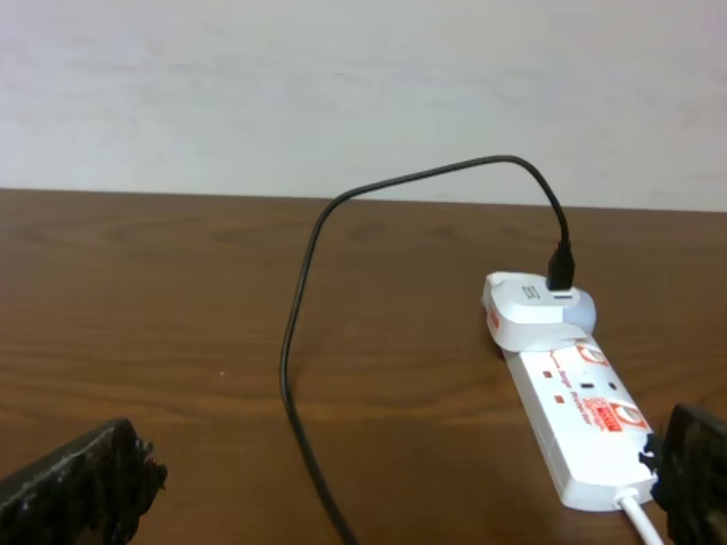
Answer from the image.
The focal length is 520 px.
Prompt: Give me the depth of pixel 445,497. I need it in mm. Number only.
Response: 271

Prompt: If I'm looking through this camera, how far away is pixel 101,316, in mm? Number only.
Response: 398

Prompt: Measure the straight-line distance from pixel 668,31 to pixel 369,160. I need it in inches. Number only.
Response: 13.5

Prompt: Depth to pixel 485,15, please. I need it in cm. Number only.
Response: 51.4

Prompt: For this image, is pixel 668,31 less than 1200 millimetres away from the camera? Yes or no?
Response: Yes.

